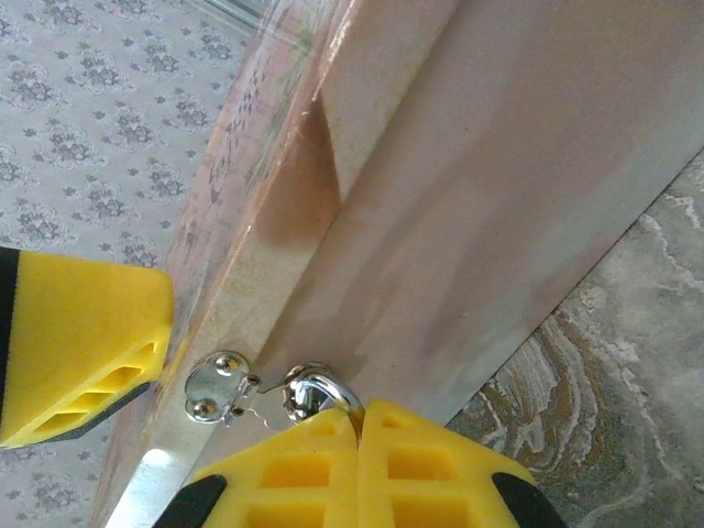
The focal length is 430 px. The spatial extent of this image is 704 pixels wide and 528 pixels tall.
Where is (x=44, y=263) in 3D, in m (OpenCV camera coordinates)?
(-0.092, 0.000, 0.127)

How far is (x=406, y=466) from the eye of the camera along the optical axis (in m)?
0.072

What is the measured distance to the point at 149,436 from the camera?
10.8cm

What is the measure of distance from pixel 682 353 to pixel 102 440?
0.718m

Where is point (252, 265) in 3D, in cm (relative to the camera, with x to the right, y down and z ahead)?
(-2.0, 0.0, 8.3)

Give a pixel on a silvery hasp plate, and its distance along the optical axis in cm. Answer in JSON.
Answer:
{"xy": [218, 385], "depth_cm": 9.8}

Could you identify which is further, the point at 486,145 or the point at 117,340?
the point at 117,340

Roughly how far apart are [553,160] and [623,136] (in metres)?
0.016

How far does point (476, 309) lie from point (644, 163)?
49 millimetres

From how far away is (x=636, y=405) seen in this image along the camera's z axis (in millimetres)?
91

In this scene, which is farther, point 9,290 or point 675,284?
point 9,290

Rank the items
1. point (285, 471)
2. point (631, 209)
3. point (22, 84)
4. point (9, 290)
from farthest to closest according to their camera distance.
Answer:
1. point (22, 84)
2. point (9, 290)
3. point (631, 209)
4. point (285, 471)

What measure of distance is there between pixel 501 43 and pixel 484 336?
7.2cm

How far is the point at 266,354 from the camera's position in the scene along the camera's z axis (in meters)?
0.098

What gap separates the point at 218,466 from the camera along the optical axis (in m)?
0.067

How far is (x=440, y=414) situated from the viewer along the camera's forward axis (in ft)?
0.432

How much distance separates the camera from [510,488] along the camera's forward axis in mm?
59

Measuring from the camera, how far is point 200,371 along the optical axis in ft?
0.310
